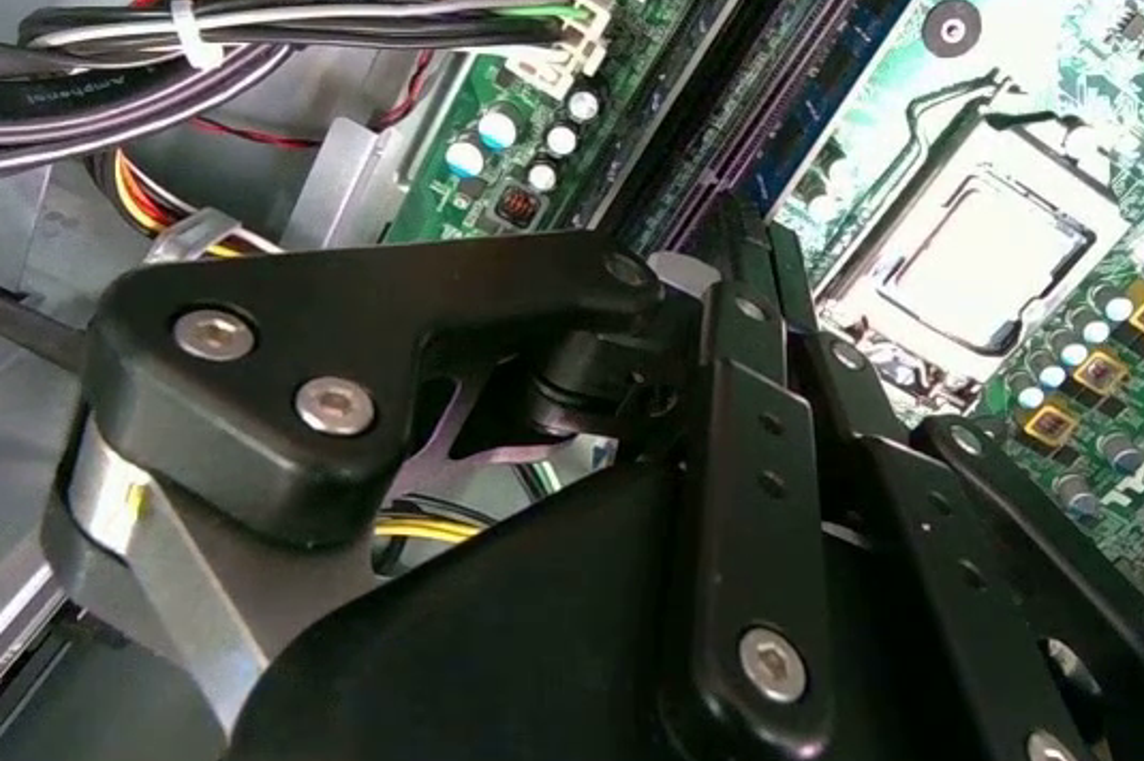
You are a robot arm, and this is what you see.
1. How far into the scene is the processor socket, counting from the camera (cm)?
Approx. 18.9 cm.
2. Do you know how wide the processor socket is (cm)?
Approx. 5.5 cm.
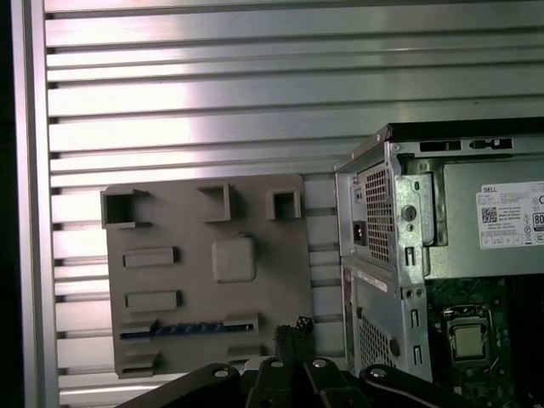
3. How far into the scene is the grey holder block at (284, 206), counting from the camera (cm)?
Approx. 36.0 cm.
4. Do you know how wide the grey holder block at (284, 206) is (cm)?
Approx. 3.4 cm.
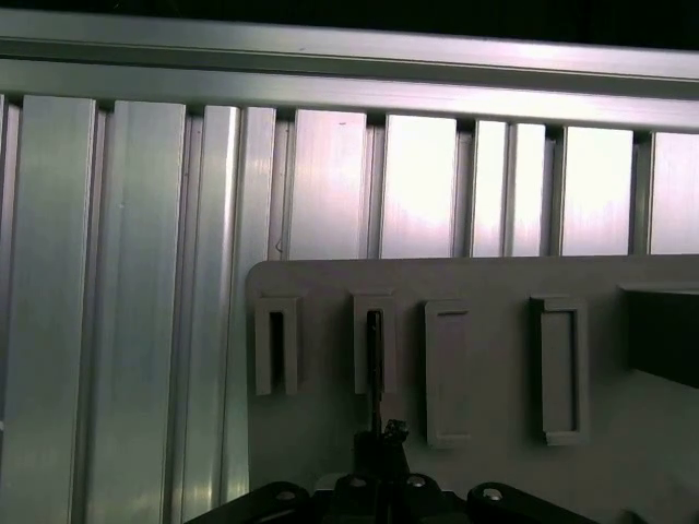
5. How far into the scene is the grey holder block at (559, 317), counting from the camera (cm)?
Approx. 17.5 cm.
